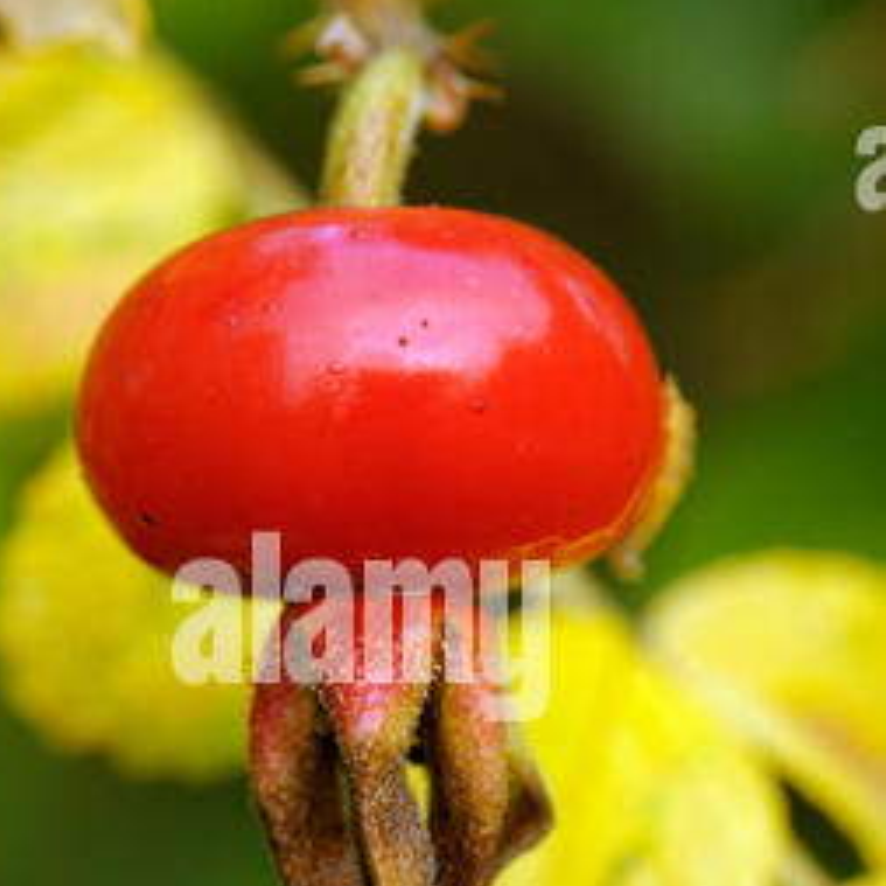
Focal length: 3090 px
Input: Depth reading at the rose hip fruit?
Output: 118 mm
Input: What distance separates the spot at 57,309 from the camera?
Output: 172 mm
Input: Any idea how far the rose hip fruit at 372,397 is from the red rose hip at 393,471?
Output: 3 mm
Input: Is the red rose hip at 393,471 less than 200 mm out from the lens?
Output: yes
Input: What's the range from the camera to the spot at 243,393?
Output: 118 mm
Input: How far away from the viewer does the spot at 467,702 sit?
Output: 124 mm
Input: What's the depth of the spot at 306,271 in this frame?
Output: 119 mm
